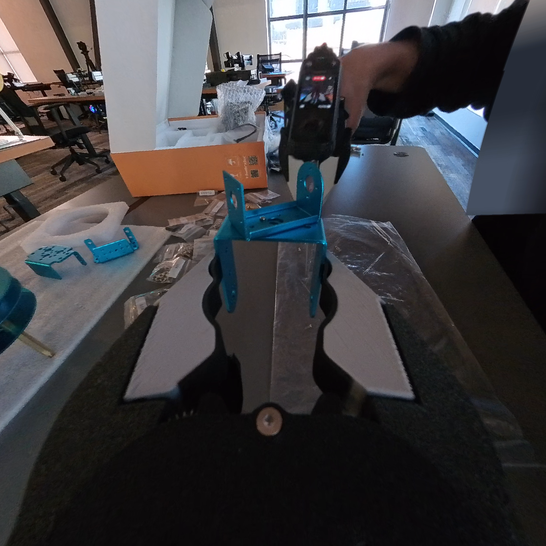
In this picture, how far from the camera is the blue metal bracket assembly near x=270, y=233? Report lengths in millimeters. Return JSON.
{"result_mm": 113}
Would you say the open orange box near x=192, y=168 lies more than 200 mm from where the camera is? Return JSON.
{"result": true}
Tell me if the black sleeve near x=437, y=68 is farther away than the dark table near x=413, y=183. Return JSON.
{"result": false}
